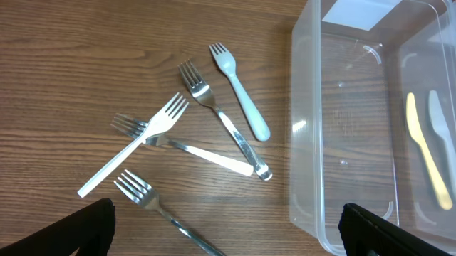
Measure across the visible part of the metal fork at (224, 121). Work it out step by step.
Real size: about 19.8 cm
Opposite edges: (181, 64), (267, 179)
Apparent size = sqrt((267 - 181)^2 + (179 - 64)^2) = 144 px
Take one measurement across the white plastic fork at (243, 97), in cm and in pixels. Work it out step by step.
Real size: about 15.8 cm
Opposite edges: (216, 43), (265, 140)
Apparent size = sqrt((265 - 216)^2 + (140 - 43)^2) = 109 px
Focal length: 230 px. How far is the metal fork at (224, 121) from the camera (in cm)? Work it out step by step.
Depth = focal length * real size / apparent size = 230 * 19.8 / 144 = 31.6 cm
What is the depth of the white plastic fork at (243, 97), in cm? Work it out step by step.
Depth = focal length * real size / apparent size = 230 * 15.8 / 109 = 33.3 cm
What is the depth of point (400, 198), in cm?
32.9
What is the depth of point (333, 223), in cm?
30.7
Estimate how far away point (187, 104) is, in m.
0.314
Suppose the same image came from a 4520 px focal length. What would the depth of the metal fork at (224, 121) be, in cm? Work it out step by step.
Depth = focal length * real size / apparent size = 4520 * 19.8 / 144 = 621.5 cm
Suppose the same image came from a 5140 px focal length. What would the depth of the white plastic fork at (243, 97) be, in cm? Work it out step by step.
Depth = focal length * real size / apparent size = 5140 * 15.8 / 109 = 745.1 cm
